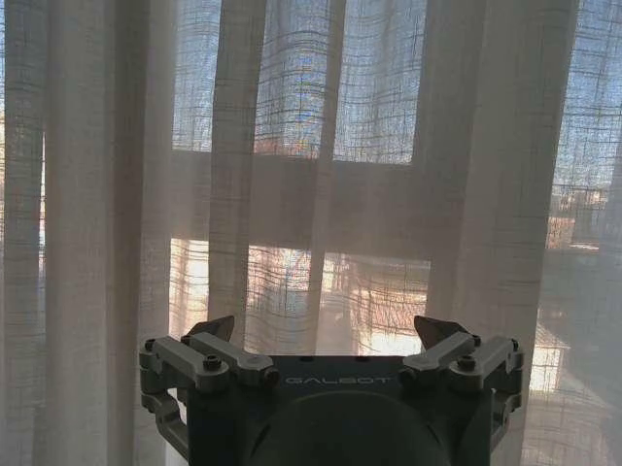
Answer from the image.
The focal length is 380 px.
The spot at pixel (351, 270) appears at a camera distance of 14 inches.
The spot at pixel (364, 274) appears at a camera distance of 14 inches.
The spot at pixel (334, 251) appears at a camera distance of 14 inches.
